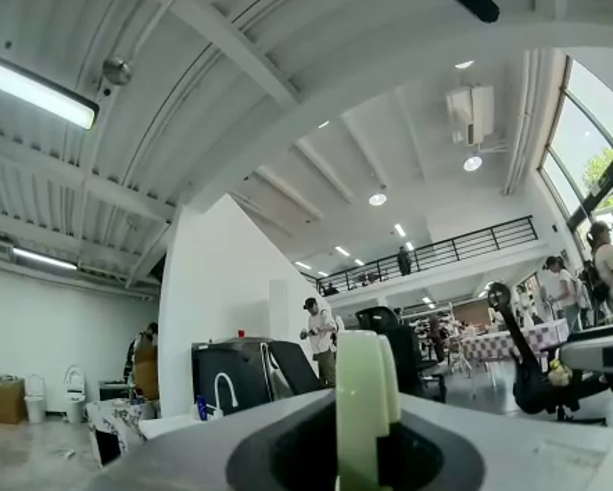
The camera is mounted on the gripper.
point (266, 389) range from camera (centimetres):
146.6
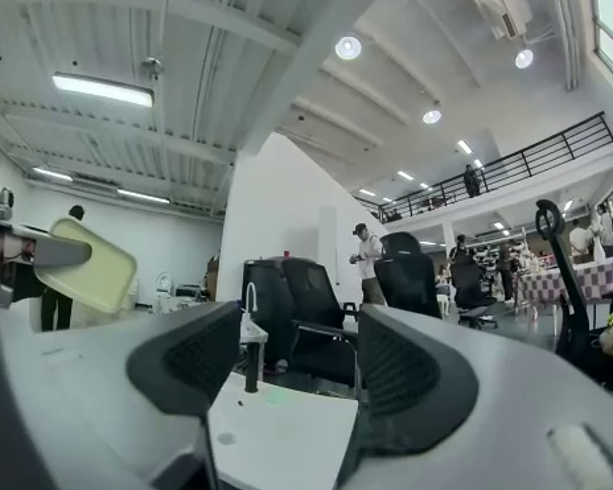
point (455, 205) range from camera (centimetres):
476.6
